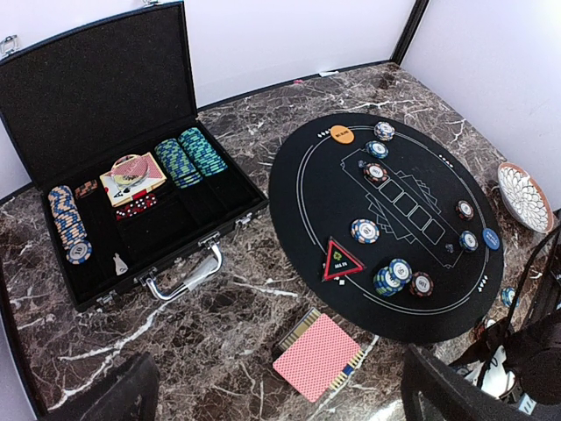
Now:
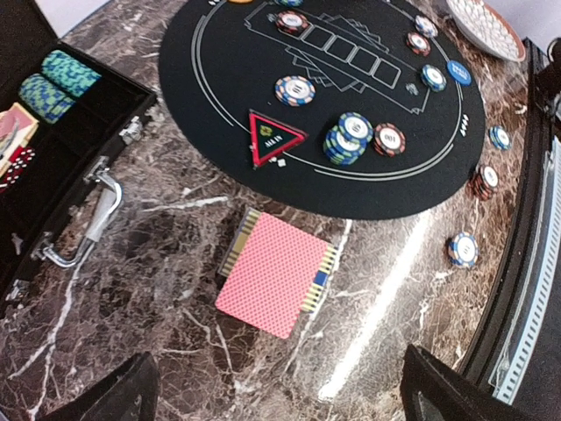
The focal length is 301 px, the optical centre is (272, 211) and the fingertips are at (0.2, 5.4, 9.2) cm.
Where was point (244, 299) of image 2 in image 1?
[294, 366]
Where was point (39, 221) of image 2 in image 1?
[153, 258]
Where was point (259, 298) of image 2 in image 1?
[303, 369]
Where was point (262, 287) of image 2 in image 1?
[308, 362]
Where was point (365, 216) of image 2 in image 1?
[389, 336]
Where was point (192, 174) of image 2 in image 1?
[277, 269]
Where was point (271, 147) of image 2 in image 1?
[337, 269]
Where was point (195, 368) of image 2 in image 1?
[232, 407]
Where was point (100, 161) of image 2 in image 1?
[214, 235]
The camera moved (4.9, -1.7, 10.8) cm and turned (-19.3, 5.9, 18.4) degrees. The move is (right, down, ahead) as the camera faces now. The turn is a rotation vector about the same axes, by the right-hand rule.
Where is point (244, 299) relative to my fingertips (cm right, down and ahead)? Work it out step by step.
Same point in image 1: (294, 366)
Lens distortion: too large to triangulate
Depth by eye ≈ 23.3 cm
Right of the camera ≈ -2.3 cm
Down from the camera ≈ 7.0 cm
Offset = (right, down, depth) - fingertips = (-2.3, 7.0, 23.3) - (0.2, 5.4, 9.2) = (-2.5, 1.6, 14.1) cm
Between the fingers? no
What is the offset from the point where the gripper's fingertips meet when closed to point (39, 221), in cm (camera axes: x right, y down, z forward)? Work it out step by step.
Same point in image 1: (153, 258)
Lens distortion: too large to triangulate
Depth by eye ≈ 22.6 cm
Right of the camera ≈ -22.1 cm
Down from the camera ≈ 0.9 cm
Offset = (right, down, depth) - fingertips = (-22.1, 0.9, 22.6) - (0.2, 5.4, 9.2) = (-22.3, -4.5, 13.4) cm
Between the fingers? no
